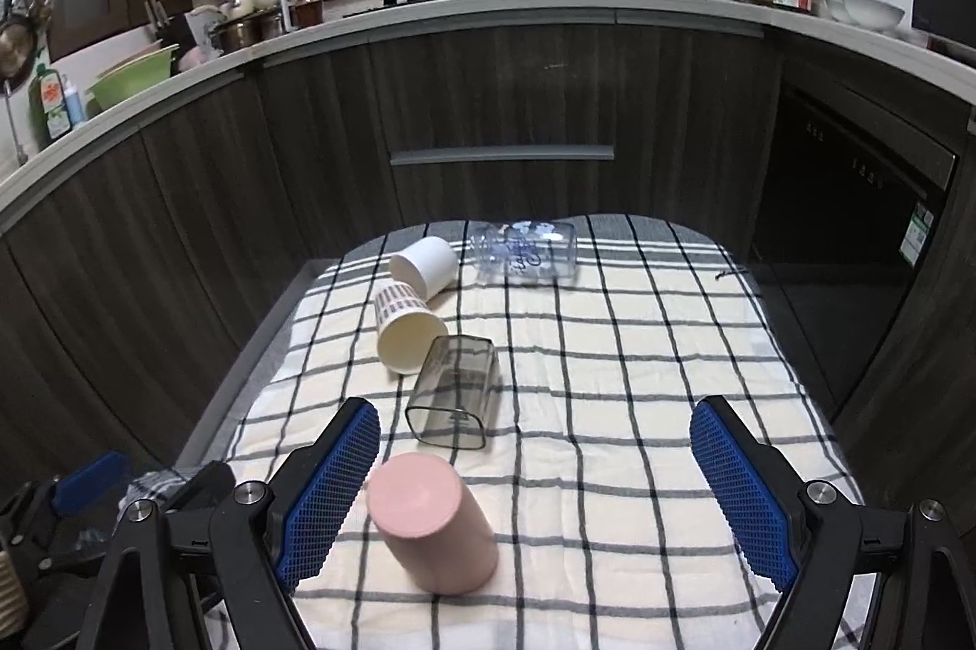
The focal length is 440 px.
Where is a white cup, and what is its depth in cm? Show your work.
Position in the image: (427, 264)
Edges: (409, 246), (442, 289)
Size in pixels = sqrt((442 - 409)^2 + (289 - 246)^2) = 54 px
Physical size ≈ 6.6 cm
Distance from the camera = focal length * physical size / size in pixels = 440 * 6.6 / 54 = 53.8 cm
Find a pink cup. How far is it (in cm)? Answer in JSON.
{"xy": [427, 515], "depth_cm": 21.3}
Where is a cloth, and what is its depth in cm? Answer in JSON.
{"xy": [620, 601], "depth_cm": 24.9}
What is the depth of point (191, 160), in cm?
79.4
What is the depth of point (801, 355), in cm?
83.9
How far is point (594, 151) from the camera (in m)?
1.077
